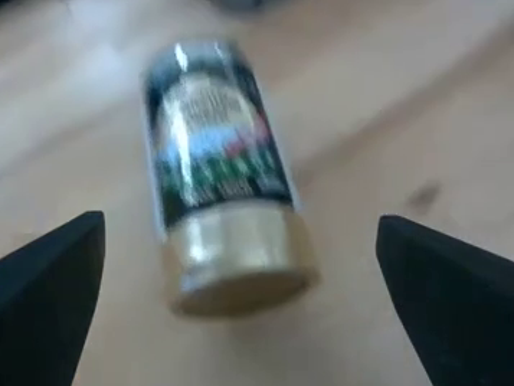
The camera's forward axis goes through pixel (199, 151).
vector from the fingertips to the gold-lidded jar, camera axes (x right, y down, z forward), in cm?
(0.2, 1.2, 4.9)

